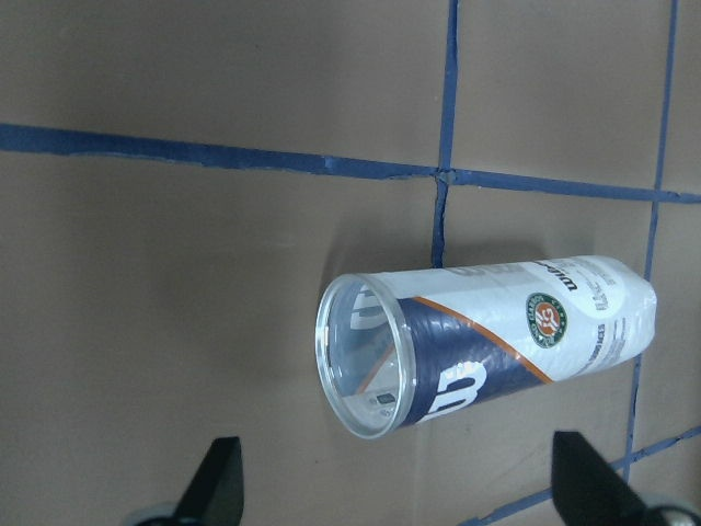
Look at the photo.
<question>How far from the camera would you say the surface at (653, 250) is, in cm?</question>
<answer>Approximately 44.0 centimeters.</answer>
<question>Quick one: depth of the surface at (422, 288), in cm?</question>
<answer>The depth is 23.3 centimeters.</answer>
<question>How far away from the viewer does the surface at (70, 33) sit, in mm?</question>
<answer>Its depth is about 196 millimeters.</answer>
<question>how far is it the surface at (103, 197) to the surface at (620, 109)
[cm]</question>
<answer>Estimated: 36.9 centimeters.</answer>
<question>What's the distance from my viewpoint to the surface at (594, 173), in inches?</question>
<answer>Roughly 15.0 inches.</answer>
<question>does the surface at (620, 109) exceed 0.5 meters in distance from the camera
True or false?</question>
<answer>False.</answer>
